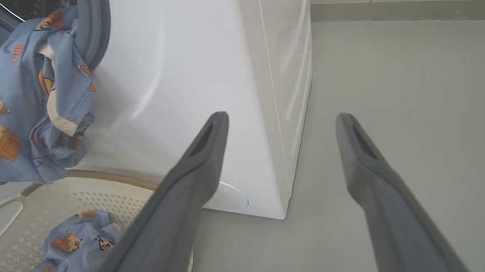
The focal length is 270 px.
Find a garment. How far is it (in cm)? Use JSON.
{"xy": [36, 118], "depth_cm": 32.6}
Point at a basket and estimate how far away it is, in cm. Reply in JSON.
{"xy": [90, 190], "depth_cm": 45.3}
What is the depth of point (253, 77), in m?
0.254
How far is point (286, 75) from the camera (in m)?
0.389
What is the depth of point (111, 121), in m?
0.359
